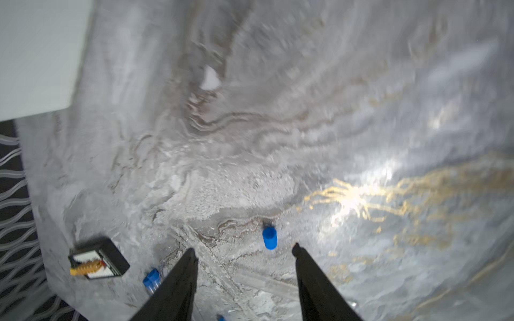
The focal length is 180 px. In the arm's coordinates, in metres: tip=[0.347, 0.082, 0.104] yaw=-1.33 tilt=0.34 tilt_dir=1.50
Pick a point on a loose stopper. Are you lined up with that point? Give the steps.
Loose stopper: at (269, 237)
Where the gripper would land: (280, 177)
Gap right in the picture: about -0.006 m
Gap up in the picture: about -0.063 m
Picture right, in the arm's axes = (cos(yaw), sin(yaw)) = (cos(-1.33), sin(-1.33)) = (0.238, -0.971)
Picture up, in the arm's axes = (-sin(yaw), cos(yaw)) = (0.971, 0.238)
Move = gap right * picture right + gap up * picture up = -0.006 * (0.238, -0.971) + (-0.063) * (0.971, 0.238) = (-0.063, -0.009) m
Goal = tip + move = (0.347, 0.082) + (-0.063, -0.009) = (0.284, 0.073) m
Length of the move = sqrt((-0.063)^2 + (-0.009)^2) = 0.064 m
Lined up (within 0.02 m)? 0.064 >= 0.02, so no
